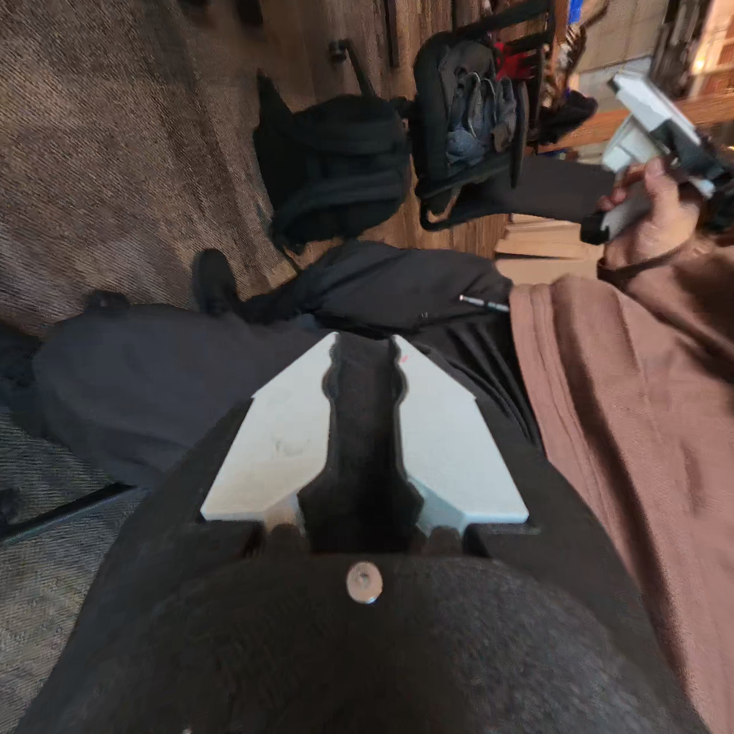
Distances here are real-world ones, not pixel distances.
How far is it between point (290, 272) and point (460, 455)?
1120 mm

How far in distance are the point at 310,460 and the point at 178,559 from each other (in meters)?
0.030

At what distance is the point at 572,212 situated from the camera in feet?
3.369

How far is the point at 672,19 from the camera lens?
15.508 ft

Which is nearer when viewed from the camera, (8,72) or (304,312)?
(304,312)

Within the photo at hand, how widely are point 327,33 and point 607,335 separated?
4.988ft

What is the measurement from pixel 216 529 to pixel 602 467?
7.58 inches

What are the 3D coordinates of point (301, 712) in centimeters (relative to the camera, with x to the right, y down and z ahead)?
(-0.8, 4.3, 3.8)

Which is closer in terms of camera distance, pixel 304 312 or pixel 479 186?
pixel 304 312

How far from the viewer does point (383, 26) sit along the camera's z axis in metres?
1.437

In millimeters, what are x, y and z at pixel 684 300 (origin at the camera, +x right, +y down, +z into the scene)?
(255, -53, 247)

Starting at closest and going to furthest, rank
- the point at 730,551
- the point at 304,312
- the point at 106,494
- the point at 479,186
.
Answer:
the point at 730,551, the point at 304,312, the point at 106,494, the point at 479,186

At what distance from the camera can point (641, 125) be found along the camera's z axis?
0.986ft

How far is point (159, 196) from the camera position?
69.6cm

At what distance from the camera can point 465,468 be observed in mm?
73

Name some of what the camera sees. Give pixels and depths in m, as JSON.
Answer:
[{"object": "brown shirt", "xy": [615, 397], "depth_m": 0.180}, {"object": "black backpack", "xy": [333, 166], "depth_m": 0.805}]

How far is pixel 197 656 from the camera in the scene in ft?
0.139

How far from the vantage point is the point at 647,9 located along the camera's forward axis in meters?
4.810
